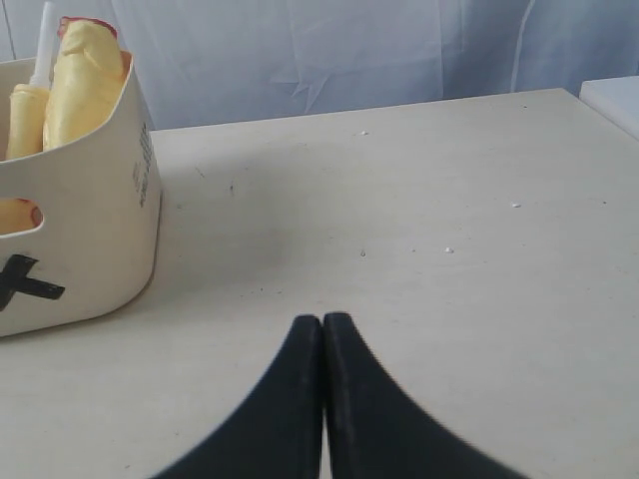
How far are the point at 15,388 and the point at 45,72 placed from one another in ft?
0.96

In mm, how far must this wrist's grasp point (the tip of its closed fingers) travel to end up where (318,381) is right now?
28

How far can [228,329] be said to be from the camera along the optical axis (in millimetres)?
361

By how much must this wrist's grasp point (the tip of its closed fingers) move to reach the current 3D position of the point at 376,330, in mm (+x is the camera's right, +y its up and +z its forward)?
(40, -46, 228)

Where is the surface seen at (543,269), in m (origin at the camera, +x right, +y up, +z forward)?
(0.175, -0.040, 0.385)

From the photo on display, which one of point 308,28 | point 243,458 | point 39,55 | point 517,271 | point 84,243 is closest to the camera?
point 243,458

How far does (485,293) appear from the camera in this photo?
0.37 m

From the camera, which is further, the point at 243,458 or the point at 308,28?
the point at 308,28

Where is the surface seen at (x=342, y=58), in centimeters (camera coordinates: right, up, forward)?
(3.8, 24.5, 75.3)

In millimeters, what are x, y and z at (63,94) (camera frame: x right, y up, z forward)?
(-212, 104, 413)

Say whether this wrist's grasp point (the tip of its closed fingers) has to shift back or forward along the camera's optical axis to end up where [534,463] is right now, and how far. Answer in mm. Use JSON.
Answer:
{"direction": "forward", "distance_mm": 144}

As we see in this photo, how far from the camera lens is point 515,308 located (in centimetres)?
35.4

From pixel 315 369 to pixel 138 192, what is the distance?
0.34 metres

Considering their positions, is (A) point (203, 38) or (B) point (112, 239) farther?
(A) point (203, 38)

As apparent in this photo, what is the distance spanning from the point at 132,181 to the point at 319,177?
0.21 m

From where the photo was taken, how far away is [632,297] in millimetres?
353

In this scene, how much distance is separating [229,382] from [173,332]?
0.07m

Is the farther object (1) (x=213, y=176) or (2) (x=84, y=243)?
(1) (x=213, y=176)

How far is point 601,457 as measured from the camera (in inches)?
10.37

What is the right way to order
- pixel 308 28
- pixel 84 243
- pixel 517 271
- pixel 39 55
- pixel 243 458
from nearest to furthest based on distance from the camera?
pixel 243 458, pixel 84 243, pixel 517 271, pixel 39 55, pixel 308 28

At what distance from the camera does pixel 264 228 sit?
1.515ft

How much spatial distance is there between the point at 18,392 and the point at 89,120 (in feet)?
0.70

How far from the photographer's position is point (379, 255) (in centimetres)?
41.5

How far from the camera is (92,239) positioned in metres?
0.34

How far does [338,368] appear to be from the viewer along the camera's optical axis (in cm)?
9.0

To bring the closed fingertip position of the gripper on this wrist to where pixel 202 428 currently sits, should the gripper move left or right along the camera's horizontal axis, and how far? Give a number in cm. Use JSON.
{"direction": "left", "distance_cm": 7.1}

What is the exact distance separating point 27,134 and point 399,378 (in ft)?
1.28
